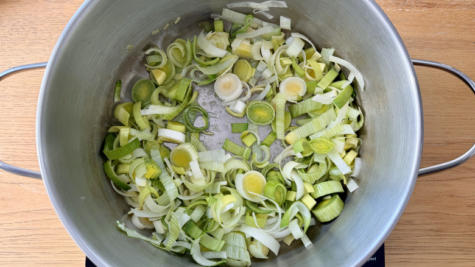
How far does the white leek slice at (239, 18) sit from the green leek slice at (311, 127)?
11.7 centimeters
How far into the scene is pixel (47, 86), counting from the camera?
29.0 centimeters
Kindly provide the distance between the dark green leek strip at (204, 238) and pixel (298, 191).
9.0 centimeters
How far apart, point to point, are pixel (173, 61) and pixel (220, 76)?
4.5 centimeters
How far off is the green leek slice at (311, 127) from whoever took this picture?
36.6 centimeters
